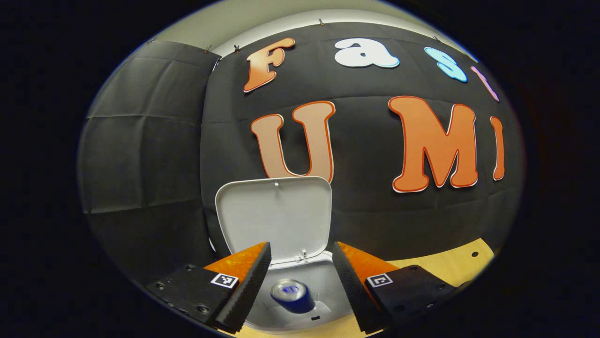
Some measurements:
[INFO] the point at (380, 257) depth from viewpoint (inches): 18.9
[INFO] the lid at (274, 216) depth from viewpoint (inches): 10.1
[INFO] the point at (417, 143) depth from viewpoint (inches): 13.4
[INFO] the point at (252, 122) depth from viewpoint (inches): 22.5
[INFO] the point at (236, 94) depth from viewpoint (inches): 24.0
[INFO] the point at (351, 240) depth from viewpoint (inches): 20.1
